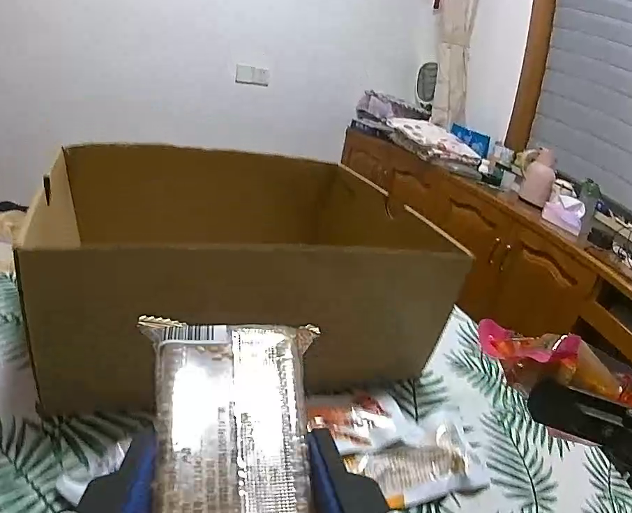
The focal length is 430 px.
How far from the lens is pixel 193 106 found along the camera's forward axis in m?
1.891

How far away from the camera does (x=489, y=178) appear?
5.774 ft

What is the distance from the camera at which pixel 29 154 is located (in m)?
1.585

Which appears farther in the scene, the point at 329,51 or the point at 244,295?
the point at 329,51

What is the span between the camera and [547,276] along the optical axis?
1319 mm

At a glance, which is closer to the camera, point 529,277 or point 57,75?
point 529,277

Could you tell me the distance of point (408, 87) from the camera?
2.385 m

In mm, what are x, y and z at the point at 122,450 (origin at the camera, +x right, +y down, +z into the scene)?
(-113, 114, 217)

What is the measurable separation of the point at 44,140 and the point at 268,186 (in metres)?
1.663

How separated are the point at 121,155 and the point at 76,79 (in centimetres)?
159.3

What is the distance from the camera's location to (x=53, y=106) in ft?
5.097

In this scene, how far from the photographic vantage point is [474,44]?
6.412ft

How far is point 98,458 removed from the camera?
0.206 meters

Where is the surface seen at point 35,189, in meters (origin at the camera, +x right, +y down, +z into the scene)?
(-1.259, -0.359, 1.660)

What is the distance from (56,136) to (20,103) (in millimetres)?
239

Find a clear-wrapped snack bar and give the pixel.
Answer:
[230, 459]

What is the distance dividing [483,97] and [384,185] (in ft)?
2.350

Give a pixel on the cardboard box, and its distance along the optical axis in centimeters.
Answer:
(241, 285), 23.4 centimeters

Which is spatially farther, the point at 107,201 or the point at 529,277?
the point at 529,277
